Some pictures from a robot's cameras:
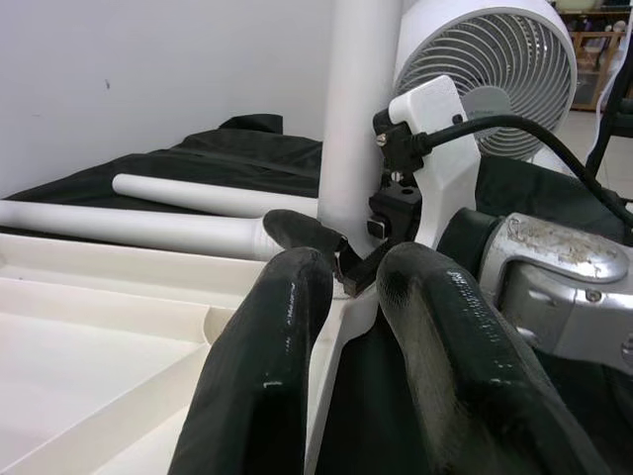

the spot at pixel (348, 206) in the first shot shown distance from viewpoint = 22.6 cm.
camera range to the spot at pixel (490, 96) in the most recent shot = 47.5 cm.
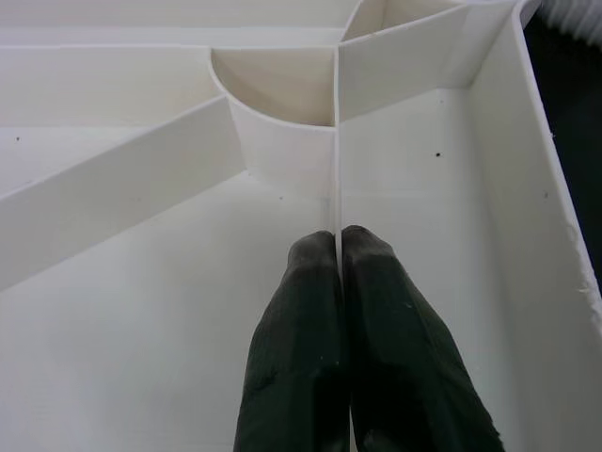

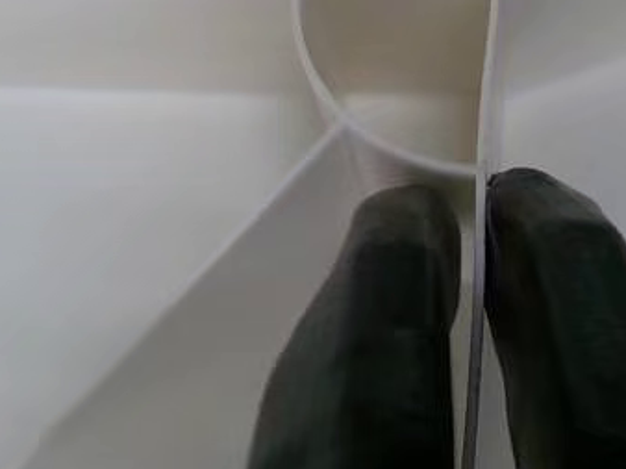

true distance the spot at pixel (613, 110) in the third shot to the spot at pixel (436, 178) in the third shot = 5.2 cm.
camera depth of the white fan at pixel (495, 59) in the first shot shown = 44.4 cm.
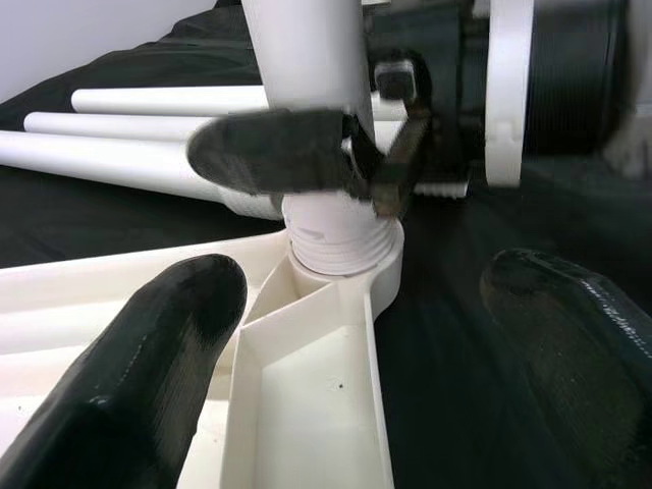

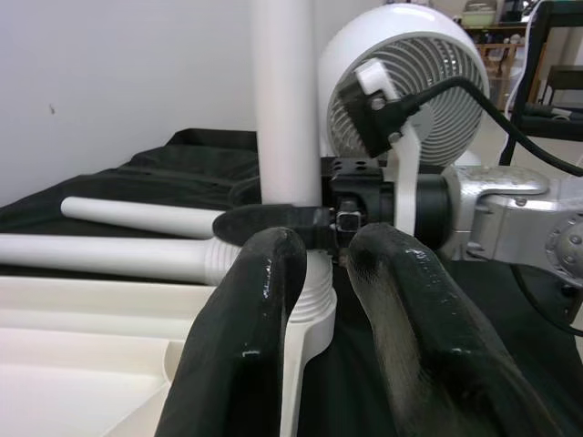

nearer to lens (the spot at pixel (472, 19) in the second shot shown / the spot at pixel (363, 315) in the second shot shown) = The spot at pixel (363, 315) in the second shot shown.
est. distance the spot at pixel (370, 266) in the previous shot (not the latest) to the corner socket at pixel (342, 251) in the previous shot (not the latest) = 1.5 cm.
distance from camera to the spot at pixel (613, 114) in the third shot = 12.9 cm.
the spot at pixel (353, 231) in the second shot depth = 9.0 cm.
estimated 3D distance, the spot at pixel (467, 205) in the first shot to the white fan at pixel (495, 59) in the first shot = 31.5 cm.
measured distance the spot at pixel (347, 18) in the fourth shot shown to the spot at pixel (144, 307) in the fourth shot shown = 9.5 cm.
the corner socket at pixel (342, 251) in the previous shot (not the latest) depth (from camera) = 17.1 cm.
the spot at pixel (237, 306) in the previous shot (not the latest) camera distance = 9.6 cm.
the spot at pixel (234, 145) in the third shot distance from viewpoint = 14.4 cm.
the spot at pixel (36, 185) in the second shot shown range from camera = 11.6 cm.
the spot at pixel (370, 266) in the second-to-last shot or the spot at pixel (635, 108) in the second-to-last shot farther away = The spot at pixel (370, 266) in the second-to-last shot.
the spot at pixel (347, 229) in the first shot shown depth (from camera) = 23.0 cm.
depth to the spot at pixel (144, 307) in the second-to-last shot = 7.0 cm.
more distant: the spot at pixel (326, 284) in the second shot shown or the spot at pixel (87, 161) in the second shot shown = The spot at pixel (87, 161) in the second shot shown.
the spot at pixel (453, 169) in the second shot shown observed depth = 14.2 cm.
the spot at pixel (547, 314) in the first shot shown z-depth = 18.2 cm.
